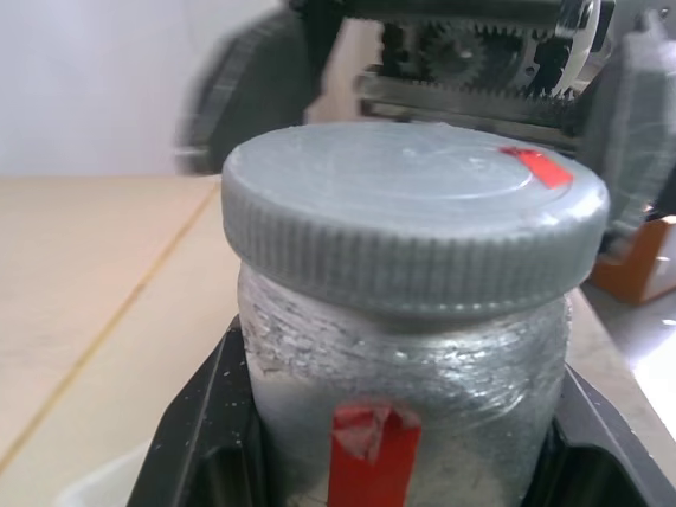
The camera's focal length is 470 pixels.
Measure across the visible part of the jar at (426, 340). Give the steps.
Real size ≈ 4.2 cm
Endpoints: (244, 336), (565, 344)
Size in the image = sqrt((565 - 244)^2 + (344 - 336)^2) = 321 px
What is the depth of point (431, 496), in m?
0.060
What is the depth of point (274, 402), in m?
0.061
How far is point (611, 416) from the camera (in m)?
0.066
